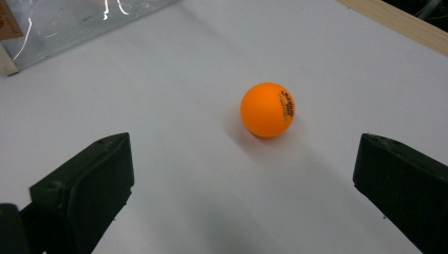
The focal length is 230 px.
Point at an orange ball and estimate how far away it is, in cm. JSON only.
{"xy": [267, 108], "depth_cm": 15.3}
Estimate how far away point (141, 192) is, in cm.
15.4
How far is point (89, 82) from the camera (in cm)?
20.3
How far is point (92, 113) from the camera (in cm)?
18.6
